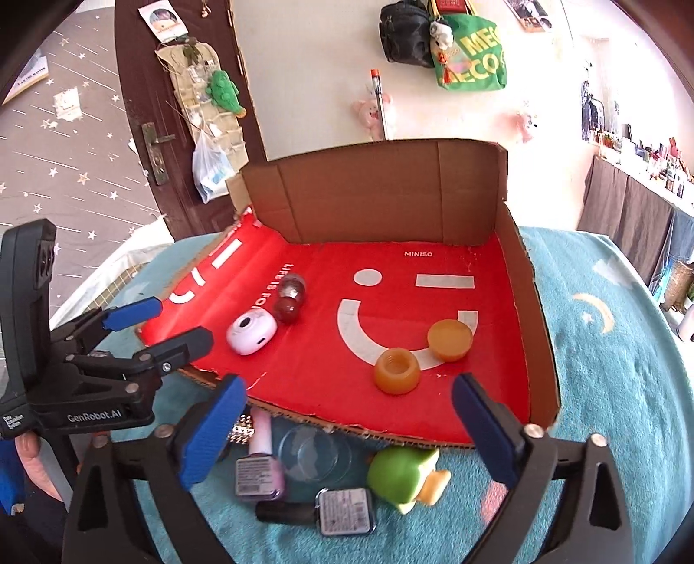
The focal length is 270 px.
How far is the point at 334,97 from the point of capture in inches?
40.95

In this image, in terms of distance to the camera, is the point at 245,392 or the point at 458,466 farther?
the point at 458,466

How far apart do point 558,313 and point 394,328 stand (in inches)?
7.02

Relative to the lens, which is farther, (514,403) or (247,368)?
(247,368)

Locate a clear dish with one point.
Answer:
(314, 451)

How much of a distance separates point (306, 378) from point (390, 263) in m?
0.176

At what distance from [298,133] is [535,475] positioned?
1548 millimetres

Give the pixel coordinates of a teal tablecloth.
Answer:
(607, 346)

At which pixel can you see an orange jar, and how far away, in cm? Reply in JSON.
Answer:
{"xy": [396, 371], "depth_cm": 18.8}

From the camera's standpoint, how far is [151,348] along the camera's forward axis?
114mm

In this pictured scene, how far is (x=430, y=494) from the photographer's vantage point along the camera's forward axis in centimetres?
11.4

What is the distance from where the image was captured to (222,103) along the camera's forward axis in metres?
0.842

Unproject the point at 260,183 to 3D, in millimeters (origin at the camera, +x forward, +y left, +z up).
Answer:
(351, 128, 174)

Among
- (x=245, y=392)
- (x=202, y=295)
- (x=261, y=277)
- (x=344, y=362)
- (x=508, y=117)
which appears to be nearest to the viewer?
(x=245, y=392)

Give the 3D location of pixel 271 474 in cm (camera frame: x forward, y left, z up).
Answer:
(14.3, 5.0, -11.4)

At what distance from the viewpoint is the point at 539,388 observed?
11.8 centimetres

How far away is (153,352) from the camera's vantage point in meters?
0.112

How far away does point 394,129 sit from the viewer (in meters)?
1.054

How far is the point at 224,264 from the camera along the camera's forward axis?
0.337 m

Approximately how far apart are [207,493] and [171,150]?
110.9cm

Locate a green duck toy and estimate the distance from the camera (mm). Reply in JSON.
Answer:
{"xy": [404, 474], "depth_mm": 120}
